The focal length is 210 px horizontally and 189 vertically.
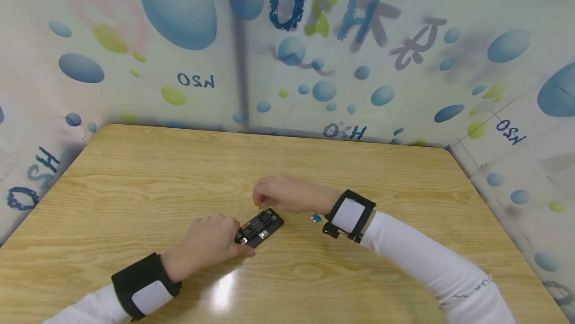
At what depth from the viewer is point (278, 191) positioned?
343 mm

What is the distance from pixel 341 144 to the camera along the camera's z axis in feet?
2.089

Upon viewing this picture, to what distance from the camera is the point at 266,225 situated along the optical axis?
0.416 m

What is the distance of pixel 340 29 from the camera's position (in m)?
0.412

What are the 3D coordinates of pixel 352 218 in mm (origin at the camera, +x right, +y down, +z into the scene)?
(87, 91, 306)

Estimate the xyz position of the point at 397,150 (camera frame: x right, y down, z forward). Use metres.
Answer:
(0.319, -0.036, 0.643)

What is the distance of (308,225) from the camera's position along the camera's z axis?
448mm

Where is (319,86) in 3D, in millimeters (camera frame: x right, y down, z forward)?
(67, -205, 521)

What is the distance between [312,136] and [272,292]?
0.451m

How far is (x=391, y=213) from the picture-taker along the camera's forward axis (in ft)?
1.638

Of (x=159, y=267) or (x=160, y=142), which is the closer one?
(x=159, y=267)

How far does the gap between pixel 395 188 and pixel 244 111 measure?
44.4 cm

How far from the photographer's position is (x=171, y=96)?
511mm

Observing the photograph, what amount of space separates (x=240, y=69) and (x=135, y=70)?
22.4cm

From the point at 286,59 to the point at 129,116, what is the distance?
0.439 m

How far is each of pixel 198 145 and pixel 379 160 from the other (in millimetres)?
494

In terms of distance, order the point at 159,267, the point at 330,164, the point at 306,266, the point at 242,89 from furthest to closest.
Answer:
the point at 330,164, the point at 242,89, the point at 306,266, the point at 159,267

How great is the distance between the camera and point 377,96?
0.545 meters

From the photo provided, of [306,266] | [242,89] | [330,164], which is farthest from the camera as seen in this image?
[330,164]

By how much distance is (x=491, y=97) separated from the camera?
0.522 metres

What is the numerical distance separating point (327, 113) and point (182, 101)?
36.9 cm

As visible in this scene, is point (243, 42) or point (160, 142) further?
point (160, 142)
